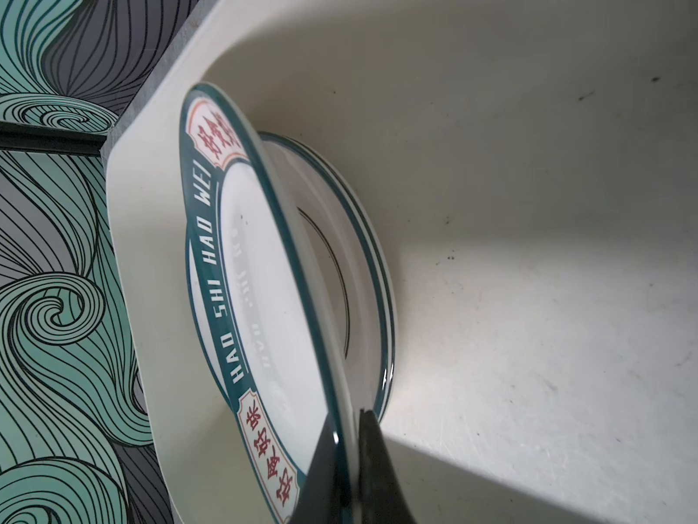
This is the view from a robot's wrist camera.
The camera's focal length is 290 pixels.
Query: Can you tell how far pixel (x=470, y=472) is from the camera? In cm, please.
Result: 14 centimeters
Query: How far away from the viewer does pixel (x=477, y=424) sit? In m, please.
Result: 0.14 meters
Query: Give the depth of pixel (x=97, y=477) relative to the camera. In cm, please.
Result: 52 centimeters
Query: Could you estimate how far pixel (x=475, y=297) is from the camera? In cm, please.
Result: 13 centimeters
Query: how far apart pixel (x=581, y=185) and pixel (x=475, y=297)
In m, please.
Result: 0.05 meters
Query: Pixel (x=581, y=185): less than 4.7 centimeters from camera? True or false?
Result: false
